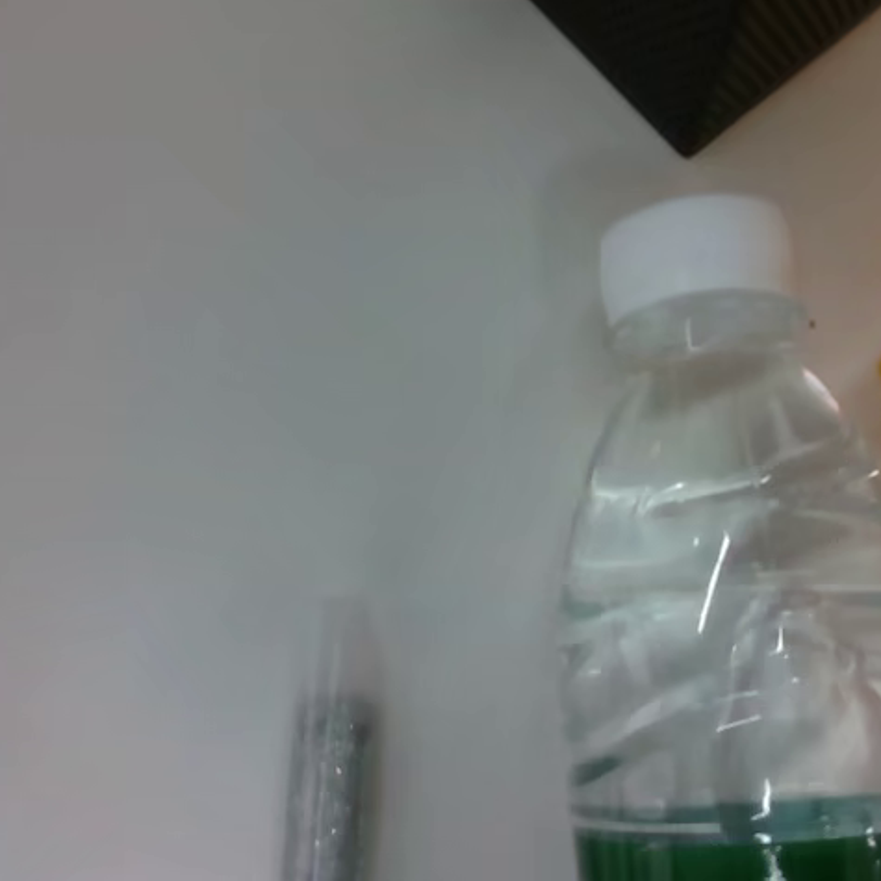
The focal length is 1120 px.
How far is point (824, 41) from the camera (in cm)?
22.3
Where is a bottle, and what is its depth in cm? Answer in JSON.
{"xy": [742, 605], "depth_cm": 16.7}
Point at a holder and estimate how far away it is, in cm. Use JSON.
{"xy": [705, 47], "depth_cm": 19.4}
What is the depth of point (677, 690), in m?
0.17
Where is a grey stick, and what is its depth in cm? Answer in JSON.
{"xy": [329, 759], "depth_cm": 19.5}
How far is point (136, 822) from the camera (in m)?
0.20
